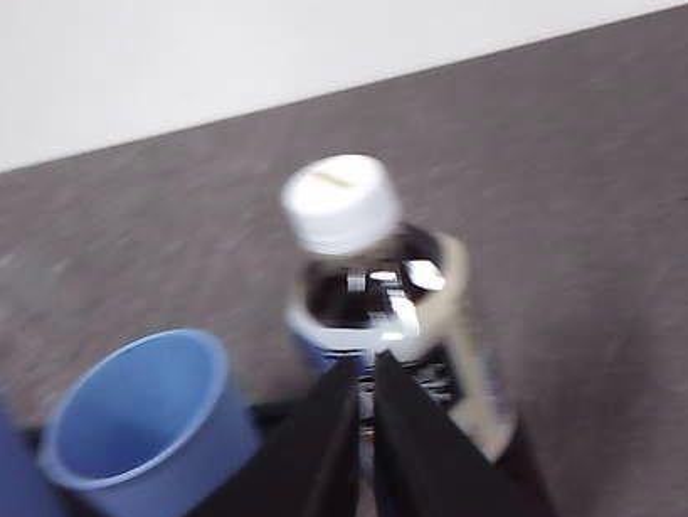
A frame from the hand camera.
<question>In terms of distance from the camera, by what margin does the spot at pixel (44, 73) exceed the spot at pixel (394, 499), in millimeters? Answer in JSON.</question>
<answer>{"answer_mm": 717}</answer>
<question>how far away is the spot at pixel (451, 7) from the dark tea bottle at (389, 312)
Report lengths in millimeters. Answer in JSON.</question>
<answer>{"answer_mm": 552}</answer>
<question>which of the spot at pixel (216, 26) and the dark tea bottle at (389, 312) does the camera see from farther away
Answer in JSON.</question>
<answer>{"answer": "spot at pixel (216, 26)"}</answer>
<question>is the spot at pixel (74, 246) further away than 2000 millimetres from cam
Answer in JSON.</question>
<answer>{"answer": false}</answer>
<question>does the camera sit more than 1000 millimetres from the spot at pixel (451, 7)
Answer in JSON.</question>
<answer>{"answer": false}</answer>
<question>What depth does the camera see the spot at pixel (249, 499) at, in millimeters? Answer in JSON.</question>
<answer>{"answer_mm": 82}</answer>
